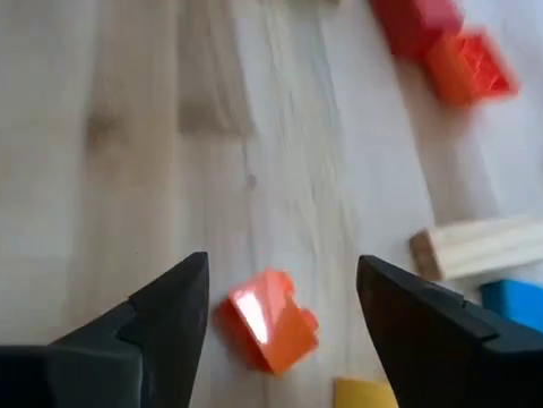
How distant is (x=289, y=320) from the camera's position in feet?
0.466

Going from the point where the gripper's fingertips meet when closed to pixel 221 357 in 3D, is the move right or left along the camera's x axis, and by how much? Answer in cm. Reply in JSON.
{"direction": "left", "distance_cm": 2.5}

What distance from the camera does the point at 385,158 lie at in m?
0.205

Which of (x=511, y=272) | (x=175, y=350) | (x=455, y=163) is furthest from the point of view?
(x=455, y=163)

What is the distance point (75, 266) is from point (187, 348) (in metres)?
0.090

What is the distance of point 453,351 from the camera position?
0.065m

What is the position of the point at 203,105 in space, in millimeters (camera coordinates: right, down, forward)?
(-36, -51, 189)

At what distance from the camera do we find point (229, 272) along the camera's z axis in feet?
0.527

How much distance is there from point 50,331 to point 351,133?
171 mm

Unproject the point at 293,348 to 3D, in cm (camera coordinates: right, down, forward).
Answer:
(0.8, 5.5, 13.9)

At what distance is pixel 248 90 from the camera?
200 mm

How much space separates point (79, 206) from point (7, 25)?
10.9 cm

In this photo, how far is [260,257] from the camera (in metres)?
0.167

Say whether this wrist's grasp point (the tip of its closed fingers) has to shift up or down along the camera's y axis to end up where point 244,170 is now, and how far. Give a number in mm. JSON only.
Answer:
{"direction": "up", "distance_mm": 35}

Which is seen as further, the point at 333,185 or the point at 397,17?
the point at 397,17

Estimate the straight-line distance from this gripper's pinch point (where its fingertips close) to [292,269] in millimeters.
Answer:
60

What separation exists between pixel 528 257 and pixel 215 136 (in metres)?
0.164

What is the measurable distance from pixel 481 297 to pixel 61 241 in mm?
198

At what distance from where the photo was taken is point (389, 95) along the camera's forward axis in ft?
0.735

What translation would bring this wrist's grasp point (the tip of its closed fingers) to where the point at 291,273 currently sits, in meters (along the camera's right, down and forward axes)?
(0.004, 0.013, 0.058)

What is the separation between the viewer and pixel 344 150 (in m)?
0.201

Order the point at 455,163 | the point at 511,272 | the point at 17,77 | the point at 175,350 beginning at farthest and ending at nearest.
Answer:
the point at 455,163, the point at 511,272, the point at 17,77, the point at 175,350

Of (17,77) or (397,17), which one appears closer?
(17,77)

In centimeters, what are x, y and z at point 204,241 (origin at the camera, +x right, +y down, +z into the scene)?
(-3.0, 1.7, 16.3)

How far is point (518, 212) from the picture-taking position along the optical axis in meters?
0.214

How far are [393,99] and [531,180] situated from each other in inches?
3.78
